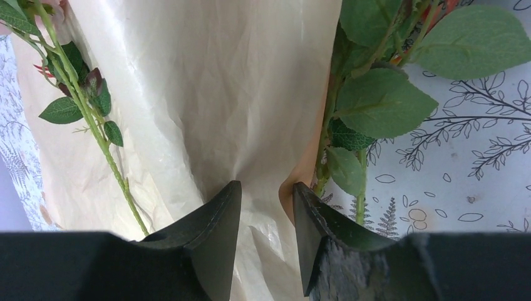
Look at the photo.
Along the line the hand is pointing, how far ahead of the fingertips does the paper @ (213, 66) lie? Around 1.3 in forward.
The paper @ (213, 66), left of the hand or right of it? Left.
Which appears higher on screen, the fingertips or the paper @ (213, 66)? In the image, the paper @ (213, 66) appears higher than the fingertips.
